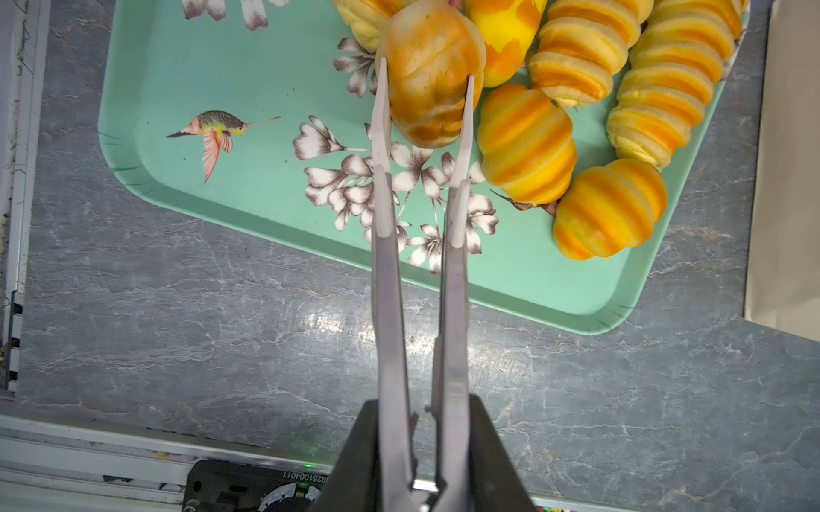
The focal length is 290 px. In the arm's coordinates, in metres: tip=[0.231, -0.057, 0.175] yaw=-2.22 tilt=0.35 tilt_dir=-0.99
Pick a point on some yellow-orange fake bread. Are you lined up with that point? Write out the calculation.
Yellow-orange fake bread: at (613, 203)
Where the gripper would land: (388, 287)
Gap right in the image ≈ 0.163 m
Gap up in the image ≈ 0.068 m
Image right, in the arm's axes = (cos(yaw), sin(yaw)) = (cos(-2.22), sin(-2.22)) = (-0.605, -0.797)
Image up, in the arm's axes = (-sin(yaw), cos(yaw)) = (0.797, -0.605)
Move = gap right * image right + gap up * image up = 0.163 * (-0.605, -0.797) + 0.068 * (0.797, -0.605) = (-0.044, -0.171) m
Goal = tip + move = (0.231, -0.057) + (-0.044, -0.171) = (0.187, -0.228) m
Length of the move = sqrt((-0.044)^2 + (-0.171)^2) = 0.177 m
Lined up (within 0.02 m)? 0.177 >= 0.02, so no
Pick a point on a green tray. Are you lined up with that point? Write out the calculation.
Green tray: at (192, 66)
Where the gripper would land: (388, 287)
Gap right in the image ≈ -0.143 m
Gap up in the image ≈ 0.162 m
Image right, in the arm's axes = (cos(yaw), sin(yaw)) = (cos(-2.22), sin(-2.22)) = (-0.605, -0.797)
Image up, in the arm's axes = (-sin(yaw), cos(yaw)) = (0.797, -0.605)
Move = gap right * image right + gap up * image up = -0.143 * (-0.605, -0.797) + 0.162 * (0.797, -0.605) = (0.216, 0.016) m
Goal = tip + move = (0.231, -0.057) + (0.216, 0.016) = (0.447, -0.041) m
Length of the move = sqrt(0.216^2 + 0.016^2) = 0.217 m
Lined up (within 0.02 m)? 0.217 >= 0.02, so no
